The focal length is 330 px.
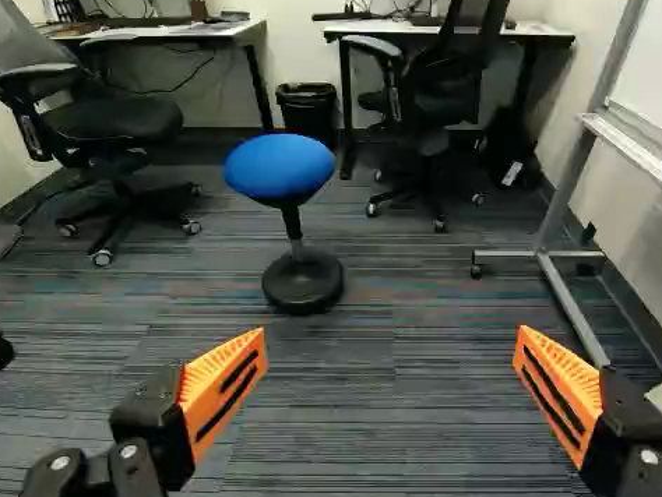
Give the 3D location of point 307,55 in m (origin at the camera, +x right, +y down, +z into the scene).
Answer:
(-0.139, -1.254, 2.248)

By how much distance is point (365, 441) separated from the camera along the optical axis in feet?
3.01

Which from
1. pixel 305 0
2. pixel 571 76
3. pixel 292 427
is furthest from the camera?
pixel 305 0

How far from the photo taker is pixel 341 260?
153.0 centimetres

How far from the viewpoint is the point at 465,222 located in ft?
5.48

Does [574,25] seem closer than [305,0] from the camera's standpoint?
Yes

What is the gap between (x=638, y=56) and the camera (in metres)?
0.75

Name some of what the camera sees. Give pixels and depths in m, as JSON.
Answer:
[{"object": "blue stool", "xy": [280, 171], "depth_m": 0.962}, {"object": "chair", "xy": [482, 10], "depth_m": 1.143}]

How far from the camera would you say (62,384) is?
46.63 inches

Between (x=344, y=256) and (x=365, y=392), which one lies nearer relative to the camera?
(x=365, y=392)

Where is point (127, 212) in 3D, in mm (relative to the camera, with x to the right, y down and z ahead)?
(-1001, -174, 1837)

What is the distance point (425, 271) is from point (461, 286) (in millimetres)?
172

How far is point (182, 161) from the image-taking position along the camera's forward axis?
2.45 meters

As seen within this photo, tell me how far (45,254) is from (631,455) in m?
2.18

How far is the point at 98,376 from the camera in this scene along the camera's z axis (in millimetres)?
1196

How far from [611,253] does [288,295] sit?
1.31 metres

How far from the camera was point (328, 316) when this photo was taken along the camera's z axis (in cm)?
128.3

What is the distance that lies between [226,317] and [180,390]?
1.26 m
